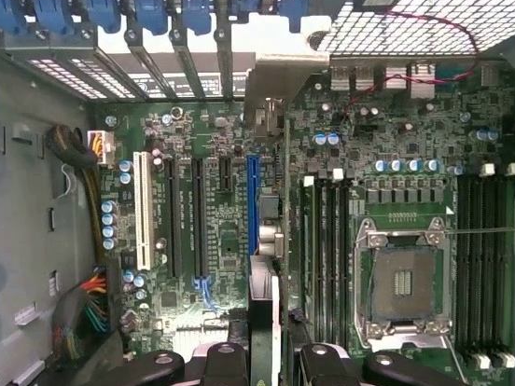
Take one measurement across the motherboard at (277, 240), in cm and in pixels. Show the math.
True span ≈ 31.6 cm
Edges: (104, 247), (511, 231)
Span in pixels = √((511 − 104)² + (247 − 231)²) = 407 px
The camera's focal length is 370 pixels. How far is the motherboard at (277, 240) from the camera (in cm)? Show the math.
Depth = focal length × true span / span in pixels = 370 × 31.6 / 407 = 28.7 cm
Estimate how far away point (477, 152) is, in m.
0.286
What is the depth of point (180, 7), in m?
0.160
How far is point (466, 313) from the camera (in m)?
0.292
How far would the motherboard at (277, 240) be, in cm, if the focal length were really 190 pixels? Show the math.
Depth = focal length × true span / span in pixels = 190 × 31.6 / 407 = 14.8 cm
